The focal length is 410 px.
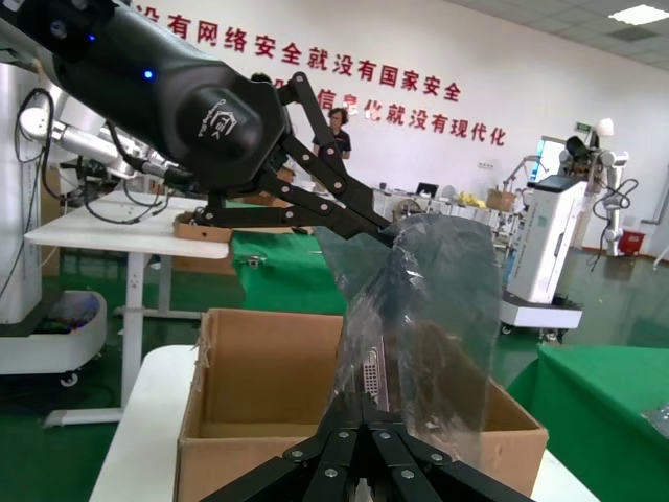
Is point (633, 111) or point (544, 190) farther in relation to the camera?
point (633, 111)

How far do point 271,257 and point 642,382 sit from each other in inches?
40.90

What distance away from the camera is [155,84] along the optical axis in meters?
0.241

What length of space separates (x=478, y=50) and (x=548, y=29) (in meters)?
1.055

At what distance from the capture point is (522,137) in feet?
19.647

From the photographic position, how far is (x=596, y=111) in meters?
6.042

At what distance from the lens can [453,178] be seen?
233.54 inches

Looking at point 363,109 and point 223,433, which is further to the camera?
point 363,109

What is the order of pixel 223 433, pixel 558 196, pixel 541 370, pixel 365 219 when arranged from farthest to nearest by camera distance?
1. pixel 558 196
2. pixel 541 370
3. pixel 223 433
4. pixel 365 219

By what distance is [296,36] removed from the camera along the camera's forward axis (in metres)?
5.384

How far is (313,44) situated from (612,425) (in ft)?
18.528

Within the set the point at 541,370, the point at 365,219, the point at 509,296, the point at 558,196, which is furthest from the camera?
the point at 509,296

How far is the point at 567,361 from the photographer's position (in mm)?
964

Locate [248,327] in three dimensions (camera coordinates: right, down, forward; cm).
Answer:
(-11.2, 9.4, 52.0)

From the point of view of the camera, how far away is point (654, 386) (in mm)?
904

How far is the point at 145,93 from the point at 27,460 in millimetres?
1563

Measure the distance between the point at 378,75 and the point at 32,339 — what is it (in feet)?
17.054

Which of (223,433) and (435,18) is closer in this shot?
(223,433)

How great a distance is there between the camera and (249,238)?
59.49 inches

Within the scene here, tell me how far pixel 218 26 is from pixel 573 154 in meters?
4.525

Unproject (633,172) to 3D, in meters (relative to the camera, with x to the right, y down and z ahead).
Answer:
(4.571, -1.256, 6.226)

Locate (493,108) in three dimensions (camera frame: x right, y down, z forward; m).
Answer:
(2.257, -2.089, 5.848)

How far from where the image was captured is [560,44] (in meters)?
5.803
